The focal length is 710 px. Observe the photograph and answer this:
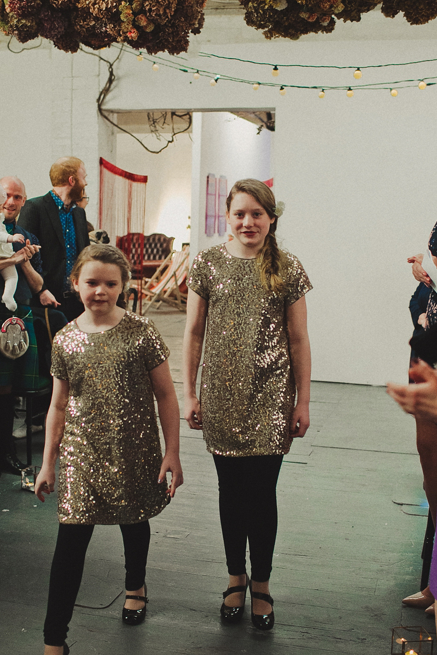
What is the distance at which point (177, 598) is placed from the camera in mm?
2604

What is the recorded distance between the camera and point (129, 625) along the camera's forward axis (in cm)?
242

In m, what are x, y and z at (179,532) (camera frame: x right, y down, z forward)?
(-0.18, 0.93, 3.20)

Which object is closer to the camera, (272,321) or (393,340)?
(272,321)

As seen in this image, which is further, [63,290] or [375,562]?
[63,290]

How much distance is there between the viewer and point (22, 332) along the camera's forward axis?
12.3ft

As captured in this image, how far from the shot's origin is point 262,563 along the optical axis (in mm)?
2440

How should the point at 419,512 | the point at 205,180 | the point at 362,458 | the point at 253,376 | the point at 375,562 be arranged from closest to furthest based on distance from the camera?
the point at 253,376
the point at 375,562
the point at 419,512
the point at 362,458
the point at 205,180

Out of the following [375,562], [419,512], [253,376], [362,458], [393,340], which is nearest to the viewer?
[253,376]

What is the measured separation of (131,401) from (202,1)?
170 centimetres

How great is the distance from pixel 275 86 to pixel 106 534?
4991 mm

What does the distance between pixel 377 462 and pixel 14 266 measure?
2.40 meters

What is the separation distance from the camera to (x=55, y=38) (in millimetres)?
2789

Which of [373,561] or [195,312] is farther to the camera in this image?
[373,561]

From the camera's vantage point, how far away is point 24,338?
377cm

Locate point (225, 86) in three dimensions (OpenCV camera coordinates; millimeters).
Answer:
(73, -2376, 6948)

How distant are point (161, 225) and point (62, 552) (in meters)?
13.5

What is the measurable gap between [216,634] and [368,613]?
563mm

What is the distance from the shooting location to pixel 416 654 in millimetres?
2208

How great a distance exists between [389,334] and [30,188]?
403 centimetres

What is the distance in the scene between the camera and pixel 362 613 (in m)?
2.53

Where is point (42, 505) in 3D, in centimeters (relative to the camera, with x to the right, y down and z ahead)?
(-86, 87, 346)

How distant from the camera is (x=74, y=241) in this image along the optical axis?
4.51 metres
